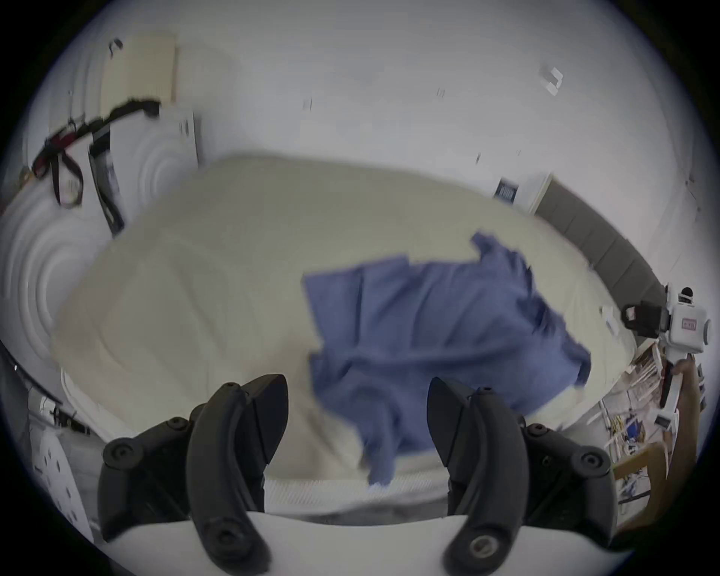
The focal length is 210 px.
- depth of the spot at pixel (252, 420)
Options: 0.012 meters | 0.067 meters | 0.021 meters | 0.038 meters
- 0.067 meters
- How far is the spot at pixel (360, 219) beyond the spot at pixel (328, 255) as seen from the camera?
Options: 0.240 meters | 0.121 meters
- 0.121 meters
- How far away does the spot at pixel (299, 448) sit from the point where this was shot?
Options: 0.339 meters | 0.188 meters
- 0.188 meters
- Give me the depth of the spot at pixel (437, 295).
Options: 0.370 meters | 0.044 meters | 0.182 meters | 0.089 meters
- 0.370 meters
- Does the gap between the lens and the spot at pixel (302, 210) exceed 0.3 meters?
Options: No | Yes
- Yes
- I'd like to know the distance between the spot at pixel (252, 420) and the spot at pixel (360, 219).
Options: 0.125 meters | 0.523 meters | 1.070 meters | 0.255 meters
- 0.523 meters
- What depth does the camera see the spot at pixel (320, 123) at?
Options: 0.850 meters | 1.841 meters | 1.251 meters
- 0.850 meters
